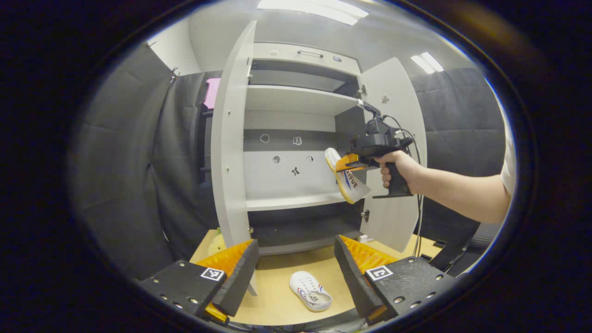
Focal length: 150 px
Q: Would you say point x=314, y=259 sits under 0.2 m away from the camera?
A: no
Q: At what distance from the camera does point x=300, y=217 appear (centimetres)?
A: 72.4 cm
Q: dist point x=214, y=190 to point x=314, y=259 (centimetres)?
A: 57.0 cm
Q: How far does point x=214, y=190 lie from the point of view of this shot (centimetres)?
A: 18.0 cm
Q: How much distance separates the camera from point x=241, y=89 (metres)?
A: 0.290 m
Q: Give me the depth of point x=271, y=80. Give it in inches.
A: 23.6 in
